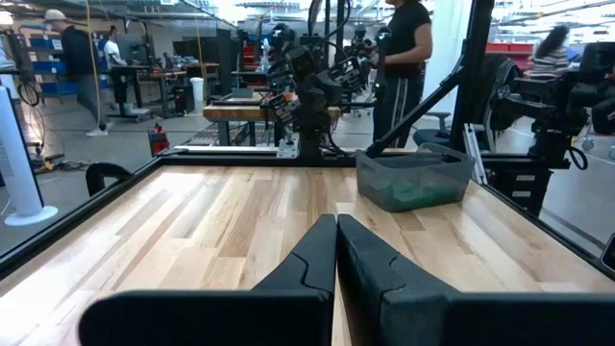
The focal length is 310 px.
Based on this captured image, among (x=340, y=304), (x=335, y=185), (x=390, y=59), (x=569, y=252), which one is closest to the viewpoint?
(x=340, y=304)

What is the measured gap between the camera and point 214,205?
554 millimetres

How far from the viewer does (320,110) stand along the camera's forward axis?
72.1 centimetres

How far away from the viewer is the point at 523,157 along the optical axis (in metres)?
0.797

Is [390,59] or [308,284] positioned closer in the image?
[308,284]

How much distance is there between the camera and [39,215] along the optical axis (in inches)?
90.42

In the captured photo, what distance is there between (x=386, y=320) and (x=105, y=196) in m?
0.624

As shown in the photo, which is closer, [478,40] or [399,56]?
[478,40]

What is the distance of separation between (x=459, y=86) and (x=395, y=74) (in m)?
1.238

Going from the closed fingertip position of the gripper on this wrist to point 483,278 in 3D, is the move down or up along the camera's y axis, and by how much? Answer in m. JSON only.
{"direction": "down", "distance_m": 0.104}

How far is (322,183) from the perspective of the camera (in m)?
0.664

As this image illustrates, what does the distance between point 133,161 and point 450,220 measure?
342.4cm

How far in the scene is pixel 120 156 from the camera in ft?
11.126

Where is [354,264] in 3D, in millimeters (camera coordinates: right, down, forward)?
(11, 22, 79)

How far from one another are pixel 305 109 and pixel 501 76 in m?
2.004

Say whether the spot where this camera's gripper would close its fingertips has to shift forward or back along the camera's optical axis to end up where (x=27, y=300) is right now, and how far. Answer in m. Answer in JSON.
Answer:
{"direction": "forward", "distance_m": 0.220}

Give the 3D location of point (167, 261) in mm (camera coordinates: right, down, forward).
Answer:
(-182, 110, 396)

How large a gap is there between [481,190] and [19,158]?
110.81 inches

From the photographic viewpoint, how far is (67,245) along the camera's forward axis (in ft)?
1.396

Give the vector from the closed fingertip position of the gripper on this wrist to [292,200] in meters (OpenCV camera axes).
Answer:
(-0.042, 0.027, 0.471)

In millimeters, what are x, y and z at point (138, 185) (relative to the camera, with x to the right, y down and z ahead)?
(-349, 21, 631)

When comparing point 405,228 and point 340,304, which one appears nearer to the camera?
point 340,304

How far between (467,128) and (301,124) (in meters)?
0.392

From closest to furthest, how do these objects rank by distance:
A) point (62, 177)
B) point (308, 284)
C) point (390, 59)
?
point (308, 284)
point (390, 59)
point (62, 177)

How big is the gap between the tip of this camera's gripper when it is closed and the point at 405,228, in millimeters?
403

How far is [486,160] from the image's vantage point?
30.38 inches

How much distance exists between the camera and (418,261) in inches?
15.81
